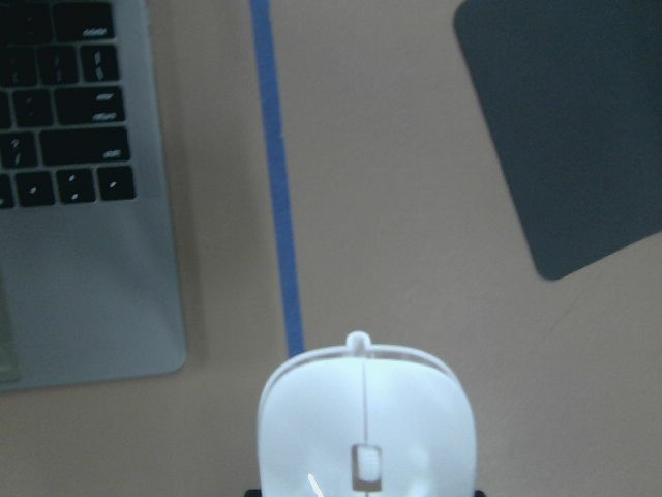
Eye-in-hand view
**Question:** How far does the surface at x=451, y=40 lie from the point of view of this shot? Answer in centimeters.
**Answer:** 25.3 centimeters

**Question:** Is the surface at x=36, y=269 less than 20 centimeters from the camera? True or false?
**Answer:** False

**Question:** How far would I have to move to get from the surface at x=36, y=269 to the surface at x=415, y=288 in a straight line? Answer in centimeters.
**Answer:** 20.4 centimeters

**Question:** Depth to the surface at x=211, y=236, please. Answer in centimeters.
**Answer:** 26.0 centimeters

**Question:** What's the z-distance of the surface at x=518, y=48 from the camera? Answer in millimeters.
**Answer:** 255 millimeters

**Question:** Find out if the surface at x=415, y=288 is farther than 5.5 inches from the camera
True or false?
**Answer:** True

